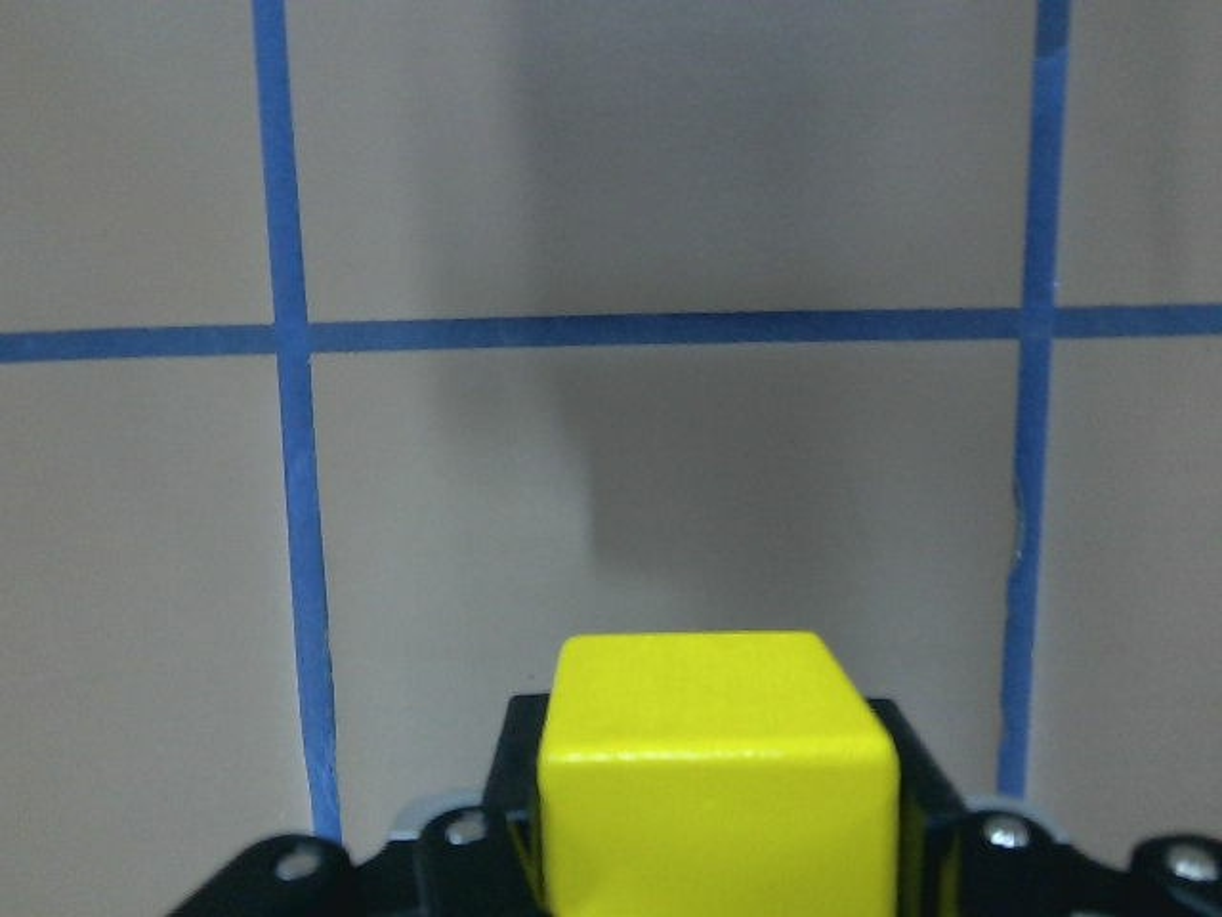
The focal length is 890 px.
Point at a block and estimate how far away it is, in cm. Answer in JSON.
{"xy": [718, 768], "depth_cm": 13.0}
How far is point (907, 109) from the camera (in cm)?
28.0
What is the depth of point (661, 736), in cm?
13.4
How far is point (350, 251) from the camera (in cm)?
29.3
